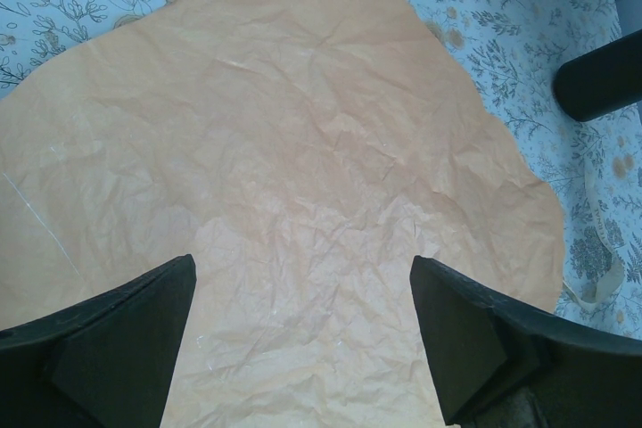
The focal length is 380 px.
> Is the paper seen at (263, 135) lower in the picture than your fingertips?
No.
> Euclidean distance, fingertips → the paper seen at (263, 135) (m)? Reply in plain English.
From the fingertips, the distance to the paper seen at (263, 135) comes to 0.235 m.
